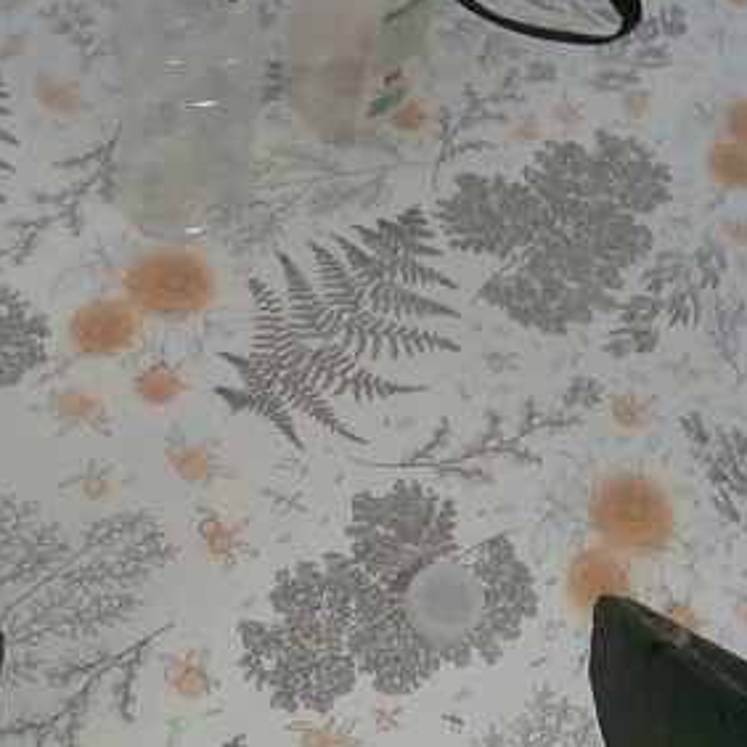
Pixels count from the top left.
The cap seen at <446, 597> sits 42.0 cm from the camera.
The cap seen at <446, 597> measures 3.2 cm across.
